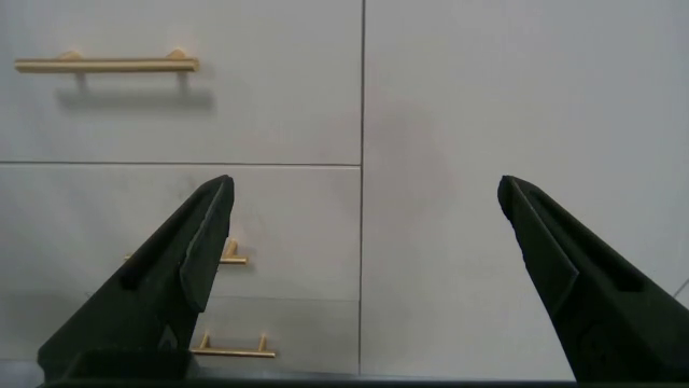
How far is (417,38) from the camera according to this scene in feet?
0.987

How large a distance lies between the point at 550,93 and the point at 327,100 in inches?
8.31

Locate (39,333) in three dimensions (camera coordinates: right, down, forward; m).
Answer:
(-0.594, 0.276, 0.684)

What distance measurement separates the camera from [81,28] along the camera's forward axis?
297 millimetres

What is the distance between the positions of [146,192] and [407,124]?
0.311 m

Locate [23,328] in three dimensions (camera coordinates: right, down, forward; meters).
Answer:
(-0.613, 0.260, 0.671)

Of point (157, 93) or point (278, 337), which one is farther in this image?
point (278, 337)

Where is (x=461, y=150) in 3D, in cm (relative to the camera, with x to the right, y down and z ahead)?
(12.6, -4.5, 37.4)

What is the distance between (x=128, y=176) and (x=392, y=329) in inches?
18.70

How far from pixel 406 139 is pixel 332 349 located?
469 millimetres

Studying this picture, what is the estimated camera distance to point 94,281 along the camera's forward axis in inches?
21.45

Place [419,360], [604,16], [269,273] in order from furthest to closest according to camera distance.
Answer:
[419,360], [269,273], [604,16]

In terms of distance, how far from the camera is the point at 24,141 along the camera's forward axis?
0.373 m

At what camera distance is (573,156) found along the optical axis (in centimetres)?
37.6

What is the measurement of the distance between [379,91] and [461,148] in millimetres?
111

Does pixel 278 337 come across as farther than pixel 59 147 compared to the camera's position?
Yes

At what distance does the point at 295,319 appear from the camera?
0.598m

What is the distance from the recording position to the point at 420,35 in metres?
0.299

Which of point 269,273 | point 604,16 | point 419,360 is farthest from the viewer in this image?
point 419,360

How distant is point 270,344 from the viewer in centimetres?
64.8

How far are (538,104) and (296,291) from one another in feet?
1.356

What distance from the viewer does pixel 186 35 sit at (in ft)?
0.987

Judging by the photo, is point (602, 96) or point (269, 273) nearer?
point (602, 96)
